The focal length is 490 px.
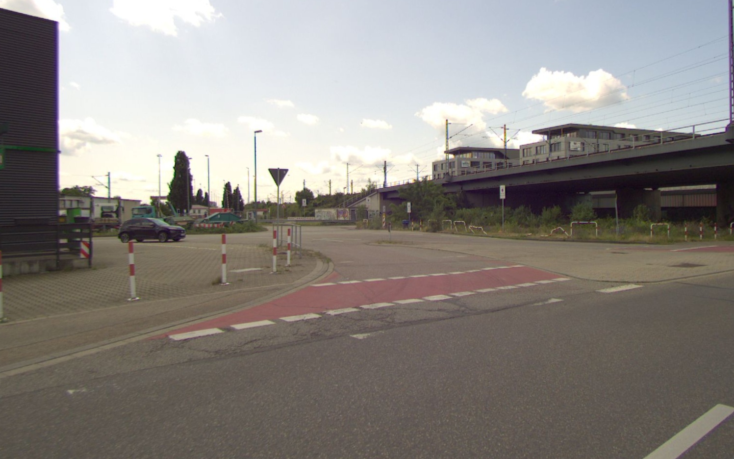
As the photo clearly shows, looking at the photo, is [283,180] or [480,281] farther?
[283,180]

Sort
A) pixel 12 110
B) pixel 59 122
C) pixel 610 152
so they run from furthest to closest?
pixel 610 152
pixel 59 122
pixel 12 110

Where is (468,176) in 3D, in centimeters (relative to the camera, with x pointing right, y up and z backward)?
(1398, 708, -6683)

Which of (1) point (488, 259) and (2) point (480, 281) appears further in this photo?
(1) point (488, 259)

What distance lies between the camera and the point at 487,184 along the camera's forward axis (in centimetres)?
6630

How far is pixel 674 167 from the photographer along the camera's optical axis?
3816cm

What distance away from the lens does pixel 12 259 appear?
42.5 ft

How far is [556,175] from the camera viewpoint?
5236 centimetres

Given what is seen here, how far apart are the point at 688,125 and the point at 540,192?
144 ft

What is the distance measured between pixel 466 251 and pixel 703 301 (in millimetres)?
12306

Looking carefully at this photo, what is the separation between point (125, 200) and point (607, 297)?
3143 inches

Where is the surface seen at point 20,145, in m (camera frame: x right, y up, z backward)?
(-10.45, 2.45, -14.60)

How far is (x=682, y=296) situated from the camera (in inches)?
343

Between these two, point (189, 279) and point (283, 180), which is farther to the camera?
point (283, 180)

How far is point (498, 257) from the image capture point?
1753cm

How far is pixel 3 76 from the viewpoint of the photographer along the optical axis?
14239mm

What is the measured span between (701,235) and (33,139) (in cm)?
3411

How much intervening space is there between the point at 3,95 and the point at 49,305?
925 cm

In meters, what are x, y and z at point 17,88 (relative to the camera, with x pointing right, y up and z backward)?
(-10.52, 4.10, -14.48)

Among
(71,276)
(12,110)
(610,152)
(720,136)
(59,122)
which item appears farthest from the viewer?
(610,152)

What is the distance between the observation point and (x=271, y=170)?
20.1m

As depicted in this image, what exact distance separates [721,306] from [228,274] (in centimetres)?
995

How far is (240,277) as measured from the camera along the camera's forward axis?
1124 centimetres
